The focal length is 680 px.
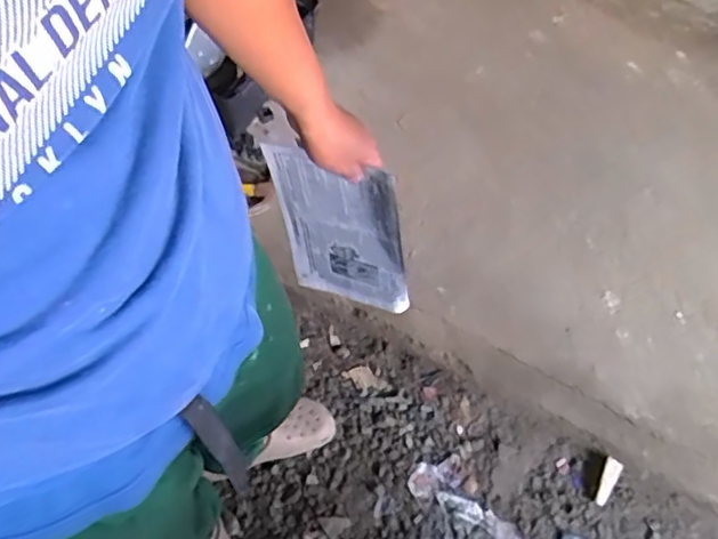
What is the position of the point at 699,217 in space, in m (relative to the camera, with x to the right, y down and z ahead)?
(0.816, -0.125, 1.625)

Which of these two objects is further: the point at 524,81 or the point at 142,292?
the point at 524,81

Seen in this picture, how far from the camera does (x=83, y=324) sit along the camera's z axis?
0.310m

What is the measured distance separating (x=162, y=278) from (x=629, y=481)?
126.1 cm

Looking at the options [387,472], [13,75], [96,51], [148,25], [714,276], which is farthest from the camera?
[714,276]

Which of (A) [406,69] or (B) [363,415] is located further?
(A) [406,69]

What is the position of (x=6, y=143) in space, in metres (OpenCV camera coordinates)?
(-0.131, -0.047, 0.252)

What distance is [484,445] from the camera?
1.391 metres

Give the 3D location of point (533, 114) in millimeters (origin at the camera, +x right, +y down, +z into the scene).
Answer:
(446, -395, 1730)

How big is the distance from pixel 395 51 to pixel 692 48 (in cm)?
81.3

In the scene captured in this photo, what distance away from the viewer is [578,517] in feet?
4.340

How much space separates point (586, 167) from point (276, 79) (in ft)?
3.963

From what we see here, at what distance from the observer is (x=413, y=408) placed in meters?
1.414

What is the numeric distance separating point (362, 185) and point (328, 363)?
73.1 centimetres

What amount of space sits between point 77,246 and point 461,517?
1.181 m

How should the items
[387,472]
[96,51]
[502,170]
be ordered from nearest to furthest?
[96,51] < [387,472] < [502,170]

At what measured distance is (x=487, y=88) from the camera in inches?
70.54

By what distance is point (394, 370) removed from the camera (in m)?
1.450

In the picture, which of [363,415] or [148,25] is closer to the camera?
[148,25]

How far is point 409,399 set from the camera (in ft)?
4.663

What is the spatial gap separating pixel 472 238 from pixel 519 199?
15.4 centimetres

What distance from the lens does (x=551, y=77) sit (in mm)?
1811

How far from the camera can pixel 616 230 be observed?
1.572 meters
